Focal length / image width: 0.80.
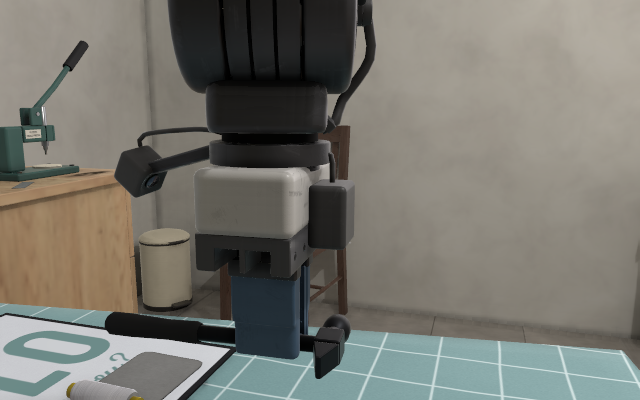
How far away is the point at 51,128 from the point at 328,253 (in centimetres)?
166.4

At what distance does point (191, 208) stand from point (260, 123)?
2.64 meters

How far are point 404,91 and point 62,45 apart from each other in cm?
150.5

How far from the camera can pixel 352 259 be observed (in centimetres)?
258.8

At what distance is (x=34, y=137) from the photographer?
1.10 meters

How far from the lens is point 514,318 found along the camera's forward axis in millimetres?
2397

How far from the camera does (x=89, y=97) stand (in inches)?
92.73

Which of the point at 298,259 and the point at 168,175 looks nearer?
the point at 298,259

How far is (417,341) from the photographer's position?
55.2 centimetres

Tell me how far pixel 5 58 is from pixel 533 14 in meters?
2.11

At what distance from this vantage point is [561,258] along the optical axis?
2.29 m

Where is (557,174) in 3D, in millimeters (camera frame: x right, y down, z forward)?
(1033, -111, 2239)

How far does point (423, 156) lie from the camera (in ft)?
7.87

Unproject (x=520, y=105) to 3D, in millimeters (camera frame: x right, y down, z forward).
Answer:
(871, -411, 2237)

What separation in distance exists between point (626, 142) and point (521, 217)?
51.7cm

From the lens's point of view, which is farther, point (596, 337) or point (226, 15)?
point (596, 337)

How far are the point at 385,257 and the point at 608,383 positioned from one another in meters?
2.07

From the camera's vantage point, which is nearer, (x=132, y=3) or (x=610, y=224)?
(x=610, y=224)

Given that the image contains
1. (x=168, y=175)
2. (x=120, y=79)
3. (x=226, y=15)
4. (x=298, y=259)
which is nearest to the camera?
(x=226, y=15)

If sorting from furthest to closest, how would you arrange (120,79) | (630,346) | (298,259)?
(120,79)
(630,346)
(298,259)

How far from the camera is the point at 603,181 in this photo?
86.22 inches

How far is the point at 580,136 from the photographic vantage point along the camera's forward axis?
2.19 m

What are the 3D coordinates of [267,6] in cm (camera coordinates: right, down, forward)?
(-2.5, -9.2, 24.4)
